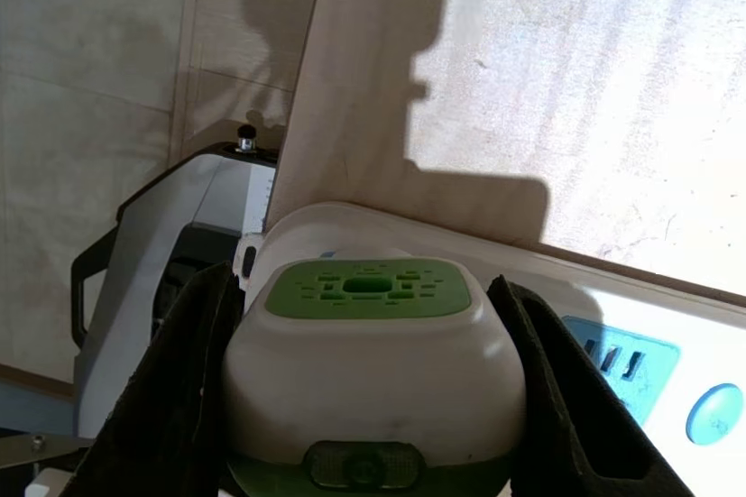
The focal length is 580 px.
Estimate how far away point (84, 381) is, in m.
0.98
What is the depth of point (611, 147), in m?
0.17
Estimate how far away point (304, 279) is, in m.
0.10
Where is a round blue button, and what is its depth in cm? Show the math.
Position in the image: (716, 412)
Endpoints: (690, 440), (740, 389)
Span in pixels = √((740 - 690)² + (440 - 389)²) = 71 px
True span ≈ 2.0 cm
Distance = focal length × true span / span in pixels = 580 × 2.0 / 71 = 16.3 cm
